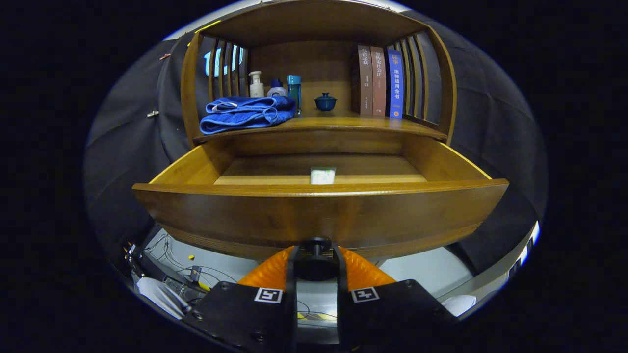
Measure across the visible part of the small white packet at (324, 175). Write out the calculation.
Physical size ≈ 5.1 cm
Edge pixels: (309, 175), (335, 175)
Size in the image = 335 − 309 = 26 px
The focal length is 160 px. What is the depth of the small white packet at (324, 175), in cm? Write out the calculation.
Distance = focal length × physical size / size in the image = 160 × 5.1 / 26 = 31.4 cm
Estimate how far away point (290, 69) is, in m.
0.436
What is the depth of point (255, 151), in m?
0.422
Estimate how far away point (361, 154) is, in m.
0.411
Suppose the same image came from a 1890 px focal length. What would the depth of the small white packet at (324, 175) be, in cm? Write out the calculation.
Distance = focal length × physical size / size in the image = 1890 × 5.1 / 26 = 370.7 cm
